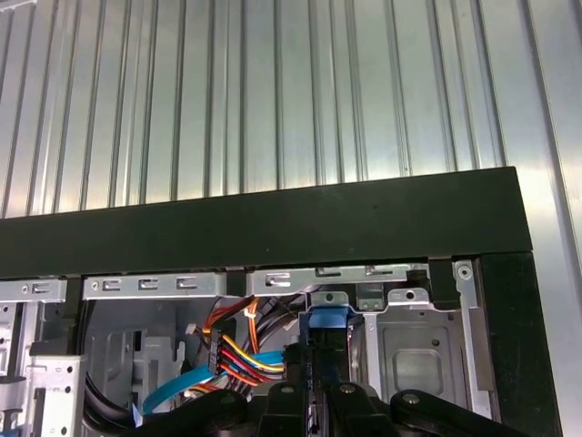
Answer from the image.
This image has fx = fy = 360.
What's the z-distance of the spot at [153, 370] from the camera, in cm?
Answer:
roughly 29 cm
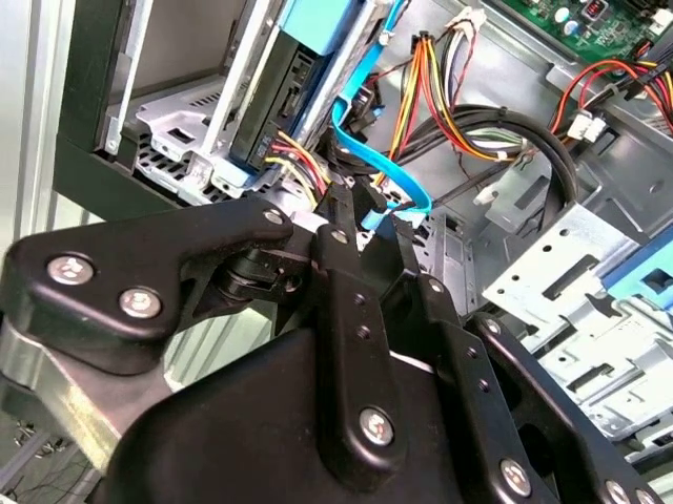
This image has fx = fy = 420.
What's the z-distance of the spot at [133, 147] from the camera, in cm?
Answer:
roughly 20 cm
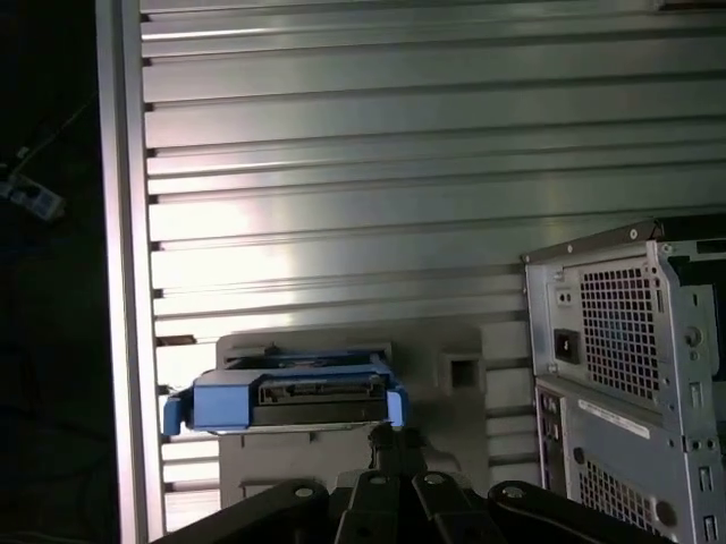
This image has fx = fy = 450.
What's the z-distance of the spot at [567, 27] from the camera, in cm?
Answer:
roughly 39 cm
